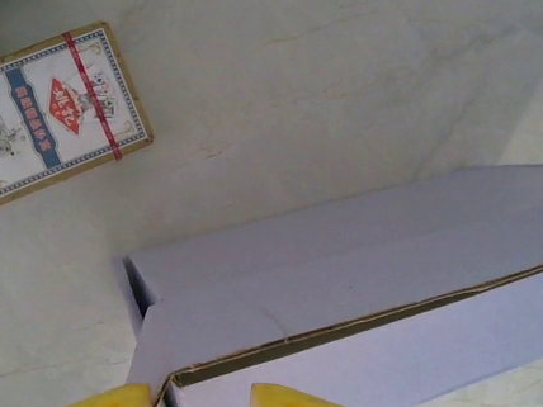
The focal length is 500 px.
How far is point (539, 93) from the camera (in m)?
0.285
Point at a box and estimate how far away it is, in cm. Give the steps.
Position in the image: (37, 116)
Edges: (11, 54), (60, 179)
Size in pixels = sqrt((60 - 11)**2 + (179 - 54)**2) = 134 px
Physical size ~ 5.8 cm
Depth = focal length * physical size / size in pixels = 500 * 5.8 / 134 = 21.6 cm
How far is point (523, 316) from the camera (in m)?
0.132
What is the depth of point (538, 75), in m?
0.284
